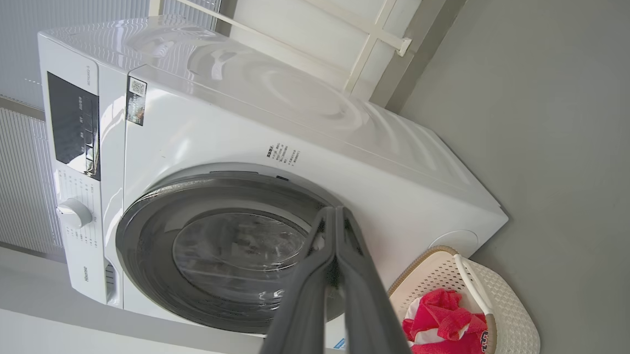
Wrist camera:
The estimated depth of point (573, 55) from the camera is 53.8 centimetres.
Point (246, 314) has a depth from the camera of 63.7 centimetres.
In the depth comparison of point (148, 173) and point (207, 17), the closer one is point (148, 173).
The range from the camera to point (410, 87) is 119.3 centimetres.
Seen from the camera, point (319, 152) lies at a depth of 44.2 centimetres.
